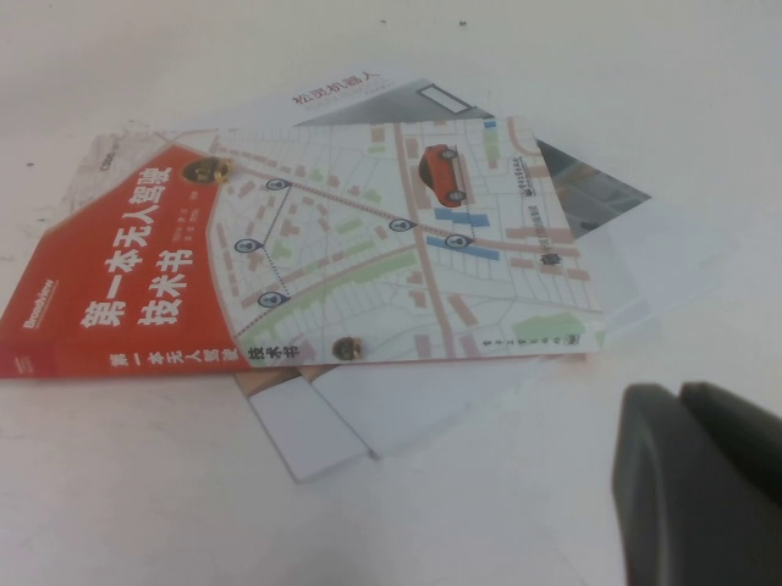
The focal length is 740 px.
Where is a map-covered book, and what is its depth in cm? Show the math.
Location: (202, 250)
Opposite edges: (32, 258), (572, 236)
Size in the image = sqrt((572 - 32)^2 + (258 - 236)^2) = 540 px
True size: about 24.6 cm
Distance from the camera = focal length * true size / size in the image = 740 * 24.6 / 540 = 33.7 cm
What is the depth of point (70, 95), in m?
0.527
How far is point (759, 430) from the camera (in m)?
0.096
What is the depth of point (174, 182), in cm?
38.4
